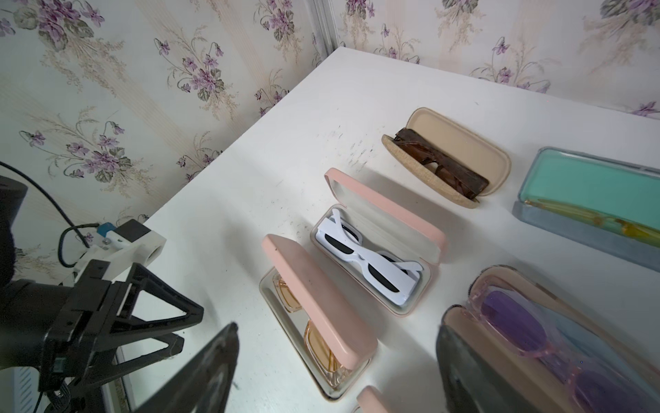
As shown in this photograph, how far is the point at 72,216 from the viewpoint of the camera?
0.421 m

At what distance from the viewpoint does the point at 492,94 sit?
0.410 metres

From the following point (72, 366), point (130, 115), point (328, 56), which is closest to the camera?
point (72, 366)

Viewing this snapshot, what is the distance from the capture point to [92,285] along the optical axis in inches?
7.93

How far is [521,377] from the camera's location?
196 mm

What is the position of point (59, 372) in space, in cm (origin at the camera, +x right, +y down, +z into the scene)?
(-21.9, 12.5, 18.6)

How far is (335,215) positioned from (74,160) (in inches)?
18.05

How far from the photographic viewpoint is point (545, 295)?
213 millimetres

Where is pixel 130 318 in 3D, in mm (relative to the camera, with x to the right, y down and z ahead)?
(-188, 99, 217)

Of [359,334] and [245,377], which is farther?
[245,377]

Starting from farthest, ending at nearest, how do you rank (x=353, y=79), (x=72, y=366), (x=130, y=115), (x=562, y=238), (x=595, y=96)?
(x=353, y=79) → (x=130, y=115) → (x=595, y=96) → (x=562, y=238) → (x=72, y=366)

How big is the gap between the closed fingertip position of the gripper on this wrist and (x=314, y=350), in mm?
183

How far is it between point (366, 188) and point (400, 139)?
145 mm

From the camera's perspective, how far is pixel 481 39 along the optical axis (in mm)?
405

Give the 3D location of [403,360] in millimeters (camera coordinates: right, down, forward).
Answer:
(78, 154, 246)

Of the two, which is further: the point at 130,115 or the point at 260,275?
the point at 130,115

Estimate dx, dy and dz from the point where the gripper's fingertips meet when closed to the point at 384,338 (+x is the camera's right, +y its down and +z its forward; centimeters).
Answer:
(6.1, 8.9, 16.5)

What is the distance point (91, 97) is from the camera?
38.1cm

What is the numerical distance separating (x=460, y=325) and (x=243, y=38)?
0.621m

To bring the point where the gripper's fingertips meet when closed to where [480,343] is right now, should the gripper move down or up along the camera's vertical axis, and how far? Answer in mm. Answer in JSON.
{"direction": "down", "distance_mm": 69}

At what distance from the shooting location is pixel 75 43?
0.349 metres

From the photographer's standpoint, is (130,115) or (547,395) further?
(130,115)

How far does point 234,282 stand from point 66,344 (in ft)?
0.576

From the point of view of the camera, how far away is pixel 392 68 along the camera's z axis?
0.524 metres

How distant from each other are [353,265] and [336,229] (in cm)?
5.3

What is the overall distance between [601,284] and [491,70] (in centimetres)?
36.1

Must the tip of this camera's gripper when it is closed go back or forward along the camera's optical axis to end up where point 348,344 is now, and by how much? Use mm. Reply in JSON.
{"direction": "forward", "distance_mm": 105}
